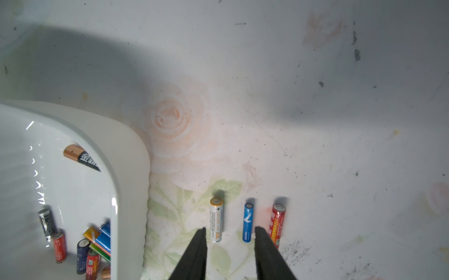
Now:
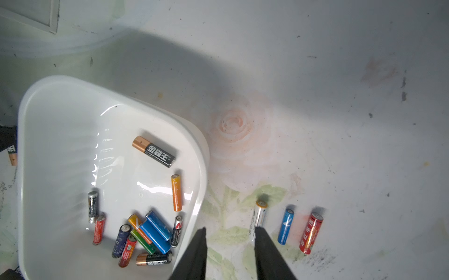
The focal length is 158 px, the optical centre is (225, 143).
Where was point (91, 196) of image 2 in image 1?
[42, 214]
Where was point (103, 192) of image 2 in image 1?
[57, 208]
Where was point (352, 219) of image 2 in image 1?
[321, 206]
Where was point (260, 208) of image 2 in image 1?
[214, 207]
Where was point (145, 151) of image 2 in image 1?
[78, 160]
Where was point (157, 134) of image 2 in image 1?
hidden
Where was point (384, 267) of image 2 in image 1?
[365, 253]
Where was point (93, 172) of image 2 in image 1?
[38, 189]
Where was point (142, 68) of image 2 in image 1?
[59, 69]
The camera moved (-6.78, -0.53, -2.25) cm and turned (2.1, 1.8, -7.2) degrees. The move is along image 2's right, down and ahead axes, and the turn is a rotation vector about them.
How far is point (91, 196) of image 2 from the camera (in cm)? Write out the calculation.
In image 1: (42, 214)
Lens distortion: small
With the camera's turn undone = (42, 214) rotated by (-2.1, -1.8, 7.2) degrees = (19, 199)
Shift in x = 19 - 91 = -72 px
Pixels from centre = 19 - 225 = -206 px
Depth = (focal length * move right - pixels from centre * move ahead) / shift = (158 * (-6.78) - (-206) * (-2.25)) / (-72) = (-1071.24 - 463.5) / (-72) = -1534.74 / (-72) = 21.3 cm
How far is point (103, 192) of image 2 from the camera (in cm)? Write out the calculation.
In image 1: (57, 208)
Lens distortion: small, but non-square pixels can throw off triangulation
Depth by eye ≈ 21.7 cm
